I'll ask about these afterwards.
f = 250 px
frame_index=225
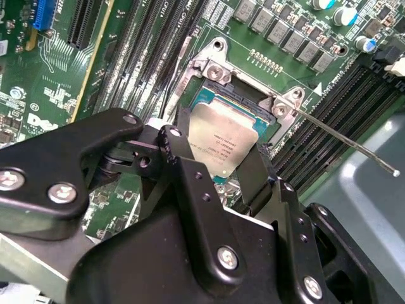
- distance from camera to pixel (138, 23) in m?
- It's about 0.130m away.
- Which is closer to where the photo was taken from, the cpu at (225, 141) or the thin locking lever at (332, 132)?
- It's the thin locking lever.
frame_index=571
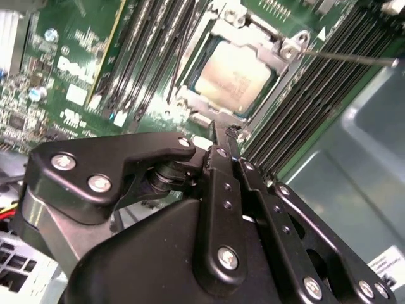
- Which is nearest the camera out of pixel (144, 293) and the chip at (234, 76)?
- Closer: pixel (144, 293)
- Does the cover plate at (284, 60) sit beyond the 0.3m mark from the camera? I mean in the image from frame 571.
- no
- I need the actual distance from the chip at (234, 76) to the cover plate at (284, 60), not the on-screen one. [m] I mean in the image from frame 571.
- Close to 0.037m.
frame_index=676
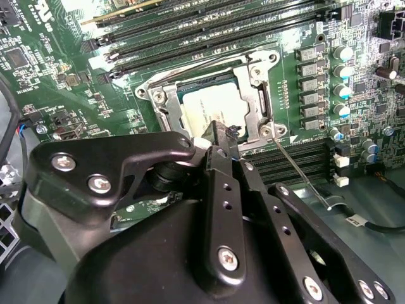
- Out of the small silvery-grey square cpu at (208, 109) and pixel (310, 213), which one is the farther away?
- The small silvery-grey square cpu at (208, 109) is deeper.
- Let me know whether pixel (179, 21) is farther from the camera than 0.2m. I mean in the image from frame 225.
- no
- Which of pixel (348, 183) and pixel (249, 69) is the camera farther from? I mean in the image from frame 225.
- That's pixel (348, 183).
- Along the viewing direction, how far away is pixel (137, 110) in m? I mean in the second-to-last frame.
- It's 0.190m away.
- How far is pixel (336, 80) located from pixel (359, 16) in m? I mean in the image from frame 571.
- Approximately 0.041m.
